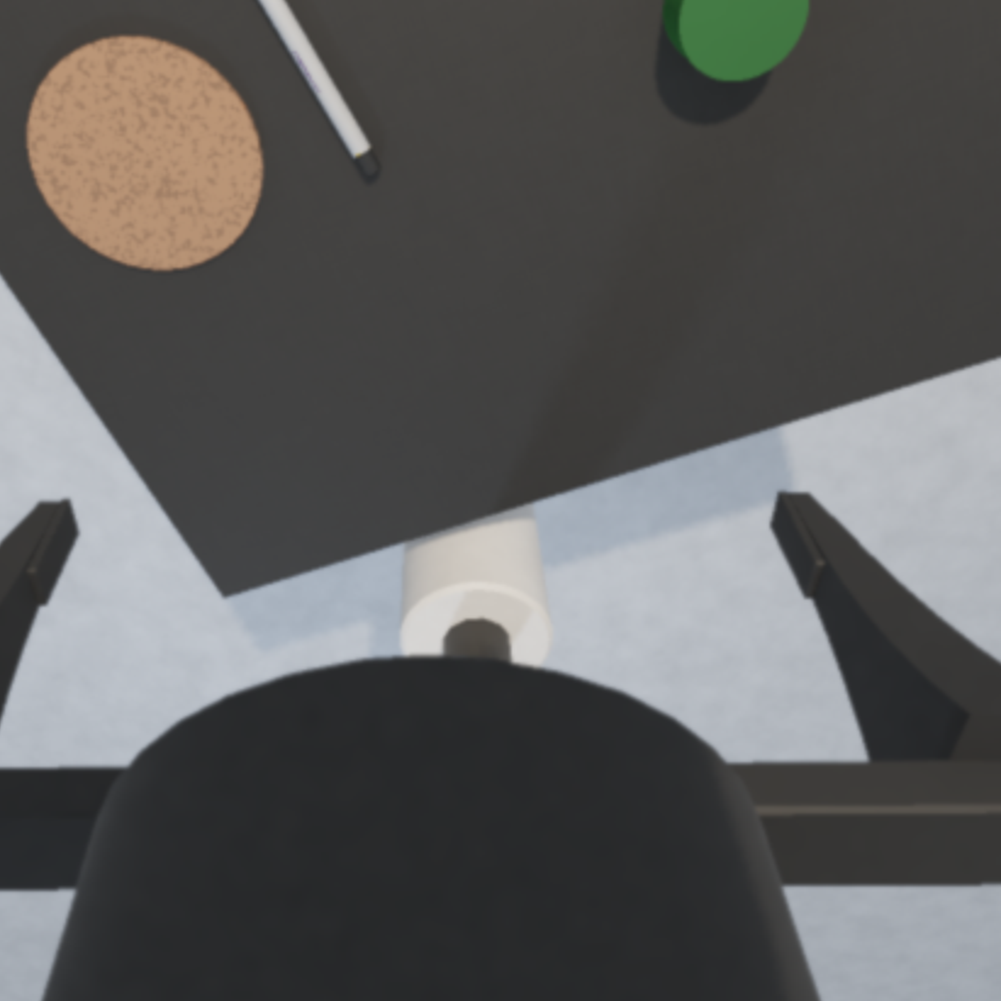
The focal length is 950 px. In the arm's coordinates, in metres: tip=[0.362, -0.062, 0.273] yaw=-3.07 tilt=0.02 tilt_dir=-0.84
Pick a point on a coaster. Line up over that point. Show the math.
Coaster: at (144, 152)
Going straight down, the gripper lands at: (426, 61)
Offset right in the picture ≈ -0.124 m
Offset up in the picture ≈ -0.035 m
Picture right, in the arm's axes = (cos(yaw), sin(yaw)) = (cos(-3.07), sin(-3.07)) = (-0.997, -0.072)
Picture up, in the arm's axes = (-sin(yaw), cos(yaw)) = (0.072, -0.997)
Move = offset right * picture right + offset up * picture up = -0.124 * (-0.997, -0.072) + (-0.035) * (0.072, -0.997) = (0.121, 0.044) m
Goal = tip + move = (0.362, -0.062) + (0.121, 0.044) = (0.483, -0.018) m
Distance to move = sqrt(0.121^2 + 0.044^2) = 0.129 m
Lined up to begin with (within 0.02 m)? 0.129 >= 0.02, so no
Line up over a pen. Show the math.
Pen: at (308, 59)
Going straight down, the gripper lands at: (426, 61)
Offset right in the picture ≈ -0.048 m
Offset up in the picture ≈ 0.003 m
Picture right, in the arm's axes = (cos(yaw), sin(yaw)) = (cos(-3.07), sin(-3.07)) = (-0.997, -0.072)
Picture up, in the arm's axes = (-sin(yaw), cos(yaw)) = (0.072, -0.997)
Move = offset right * picture right + offset up * picture up = -0.048 * (-0.997, -0.072) + 0.003 * (0.072, -0.997) = (0.048, 0.000) m
Goal = tip + move = (0.362, -0.062) + (0.048, 0.000) = (0.410, -0.062) m
Distance to move = sqrt(0.048^2 + 0.000^2) = 0.048 m
Lined up to begin with (within 0.02 m)? 0.048 >= 0.02, so no
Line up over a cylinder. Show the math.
Cylinder: at (736, 8)
Going straight down, the gripper lands at: (426, 61)
Offset right in the picture ≈ 0.118 m
Offset up in the picture ≈ 0.025 m
Picture right, in the arm's axes = (cos(yaw), sin(yaw)) = (cos(-3.07), sin(-3.07)) = (-0.997, -0.072)
Picture up, in the arm's axes = (-sin(yaw), cos(yaw)) = (0.072, -0.997)
Move = offset right * picture right + offset up * picture up = 0.118 * (-0.997, -0.072) + 0.025 * (0.072, -0.997) = (-0.116, -0.033) m
Goal = tip + move = (0.362, -0.062) + (-0.116, -0.033) = (0.246, -0.095) m
Distance to move = sqrt((-0.116)^2 + (-0.033)^2) = 0.121 m
Lined up to begin with (within 0.02 m)? 0.121 >= 0.02, so no
